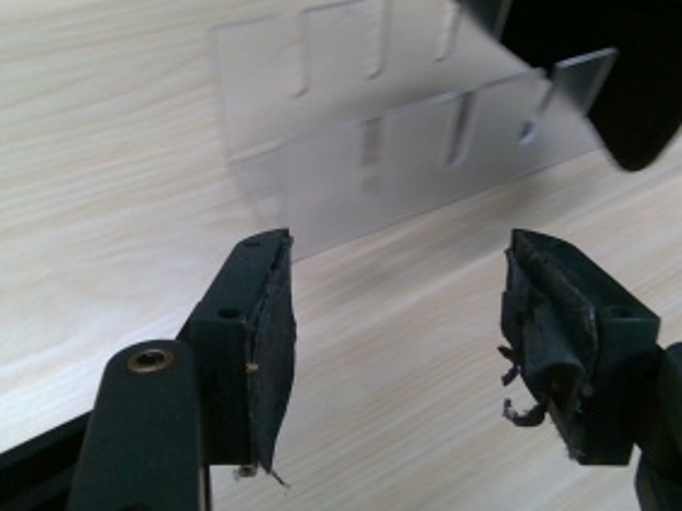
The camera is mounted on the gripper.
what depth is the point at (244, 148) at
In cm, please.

around 23.8 cm

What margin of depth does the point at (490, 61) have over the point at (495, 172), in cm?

around 3.6 cm

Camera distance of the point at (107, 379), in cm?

around 6.8 cm

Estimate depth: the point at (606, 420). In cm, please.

around 7.7 cm

